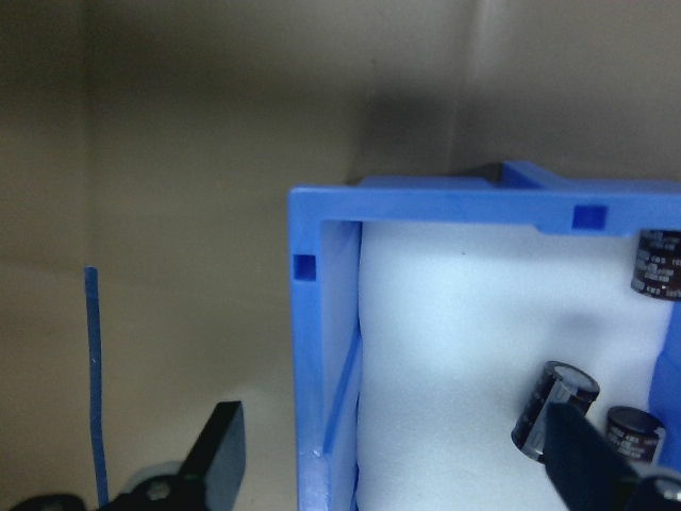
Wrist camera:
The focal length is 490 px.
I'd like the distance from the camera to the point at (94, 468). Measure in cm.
38.8 cm.
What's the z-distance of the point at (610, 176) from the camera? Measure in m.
0.280 m.
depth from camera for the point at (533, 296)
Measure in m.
0.277 m.
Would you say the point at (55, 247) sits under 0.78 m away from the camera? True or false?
True.
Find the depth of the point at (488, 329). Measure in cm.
28.6 cm.
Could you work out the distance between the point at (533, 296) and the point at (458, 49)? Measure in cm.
14.5 cm.
